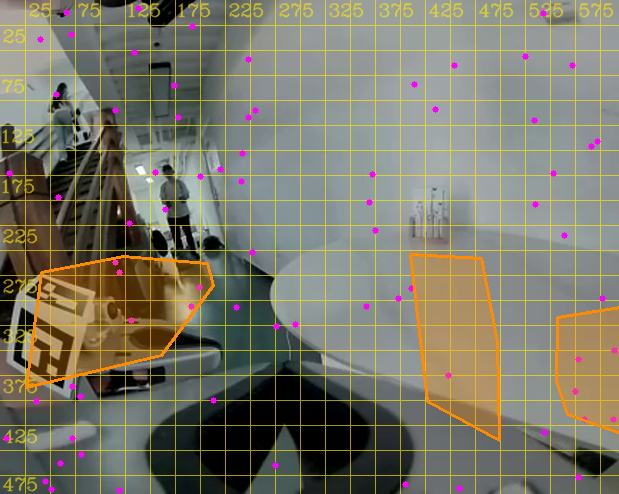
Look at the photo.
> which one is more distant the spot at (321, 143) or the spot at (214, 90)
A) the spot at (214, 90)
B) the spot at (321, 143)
A)
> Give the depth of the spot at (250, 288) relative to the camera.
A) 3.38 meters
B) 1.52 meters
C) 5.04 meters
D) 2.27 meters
D)
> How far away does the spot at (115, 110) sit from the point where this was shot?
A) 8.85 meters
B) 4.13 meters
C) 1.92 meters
C)
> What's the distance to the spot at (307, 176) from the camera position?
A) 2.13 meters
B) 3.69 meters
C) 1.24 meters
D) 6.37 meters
C)
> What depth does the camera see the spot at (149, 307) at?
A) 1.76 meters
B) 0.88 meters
A)
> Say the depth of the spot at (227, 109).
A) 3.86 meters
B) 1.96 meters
B)
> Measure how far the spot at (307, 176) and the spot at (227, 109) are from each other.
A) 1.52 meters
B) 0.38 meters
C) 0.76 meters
A)
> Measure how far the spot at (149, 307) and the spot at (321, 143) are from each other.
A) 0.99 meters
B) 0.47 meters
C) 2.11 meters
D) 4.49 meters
C)
